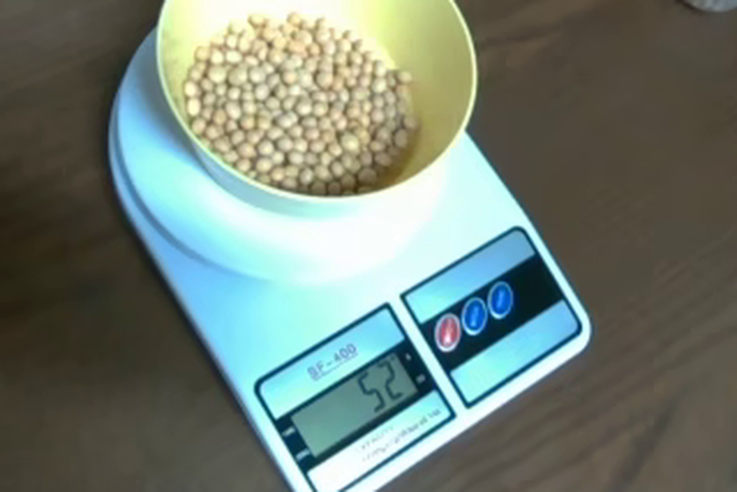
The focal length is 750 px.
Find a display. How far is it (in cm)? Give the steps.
Pixel: (363, 398)
Opposite edges: (303, 436), (404, 371)
Span in pixels = √((404 − 303)² + (436 − 371)²) = 120 px
Actual span ≈ 5.0 cm
Depth = focal length × actual span / span in pixels = 750 × 5.0 / 120 = 31.2 cm
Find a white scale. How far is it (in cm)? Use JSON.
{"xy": [384, 324], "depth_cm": 31.3}
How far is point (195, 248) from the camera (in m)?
0.300
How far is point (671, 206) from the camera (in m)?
0.373
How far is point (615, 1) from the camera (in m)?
0.407
